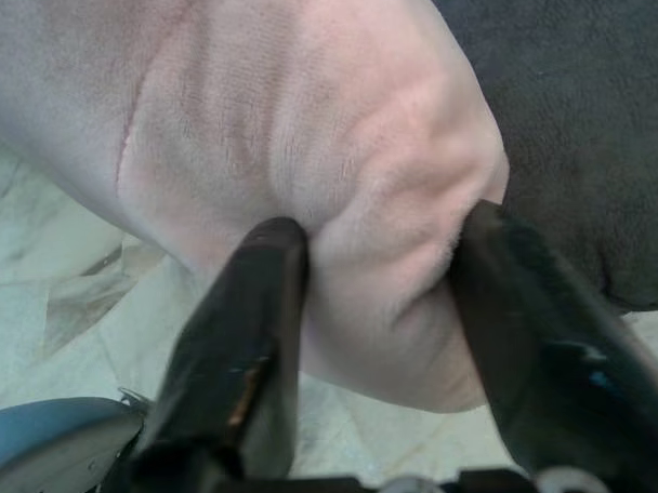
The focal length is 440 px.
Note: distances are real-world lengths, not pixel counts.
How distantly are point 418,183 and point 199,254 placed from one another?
0.055 m

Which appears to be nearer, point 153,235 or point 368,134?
point 368,134

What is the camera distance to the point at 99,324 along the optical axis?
91.2 cm

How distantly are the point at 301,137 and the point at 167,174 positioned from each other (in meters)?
0.034

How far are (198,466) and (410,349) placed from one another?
4.6 centimetres

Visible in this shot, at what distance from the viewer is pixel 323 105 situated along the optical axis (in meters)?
0.079

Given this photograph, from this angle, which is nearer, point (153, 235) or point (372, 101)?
point (372, 101)

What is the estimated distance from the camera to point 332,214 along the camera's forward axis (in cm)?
8.4

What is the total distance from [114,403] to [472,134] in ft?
1.195

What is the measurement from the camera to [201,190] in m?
0.096

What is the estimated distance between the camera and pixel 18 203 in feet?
3.534

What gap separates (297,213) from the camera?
0.088m

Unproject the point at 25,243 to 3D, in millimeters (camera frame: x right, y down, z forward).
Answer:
(-722, -7, 1023)

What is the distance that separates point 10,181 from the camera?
1.120m

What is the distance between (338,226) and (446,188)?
0.022 metres

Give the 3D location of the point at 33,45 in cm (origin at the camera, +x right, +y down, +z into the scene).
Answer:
(-6.0, -4.1, 8.7)

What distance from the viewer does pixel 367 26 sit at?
7.8 cm

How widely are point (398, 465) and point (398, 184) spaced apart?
679 millimetres

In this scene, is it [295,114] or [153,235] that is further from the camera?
[153,235]

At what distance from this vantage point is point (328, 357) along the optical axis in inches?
4.00

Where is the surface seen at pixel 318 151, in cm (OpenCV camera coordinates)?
(-0.2, -1.8, 8.0)
